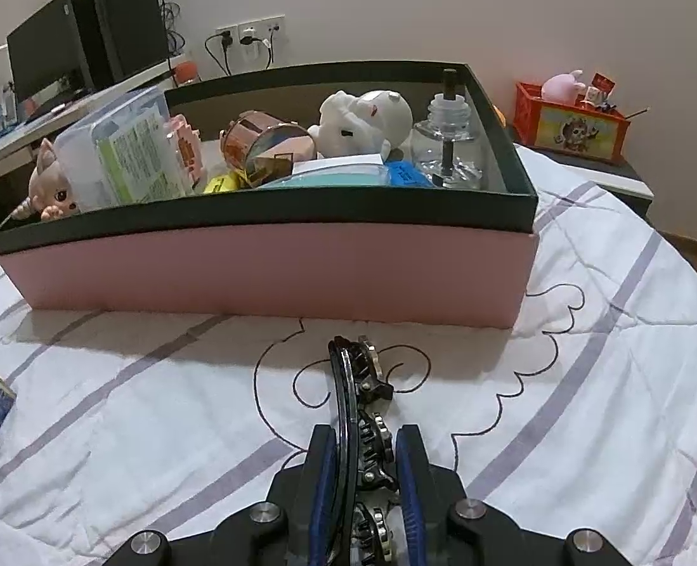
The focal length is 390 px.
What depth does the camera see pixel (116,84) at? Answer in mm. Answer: About 906 mm
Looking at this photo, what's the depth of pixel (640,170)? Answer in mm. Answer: About 1115 mm
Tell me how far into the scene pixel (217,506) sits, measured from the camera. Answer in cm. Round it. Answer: About 10 cm
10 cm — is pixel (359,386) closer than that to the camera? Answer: No
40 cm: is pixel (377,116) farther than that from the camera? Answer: No
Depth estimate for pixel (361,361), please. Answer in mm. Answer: About 131 mm
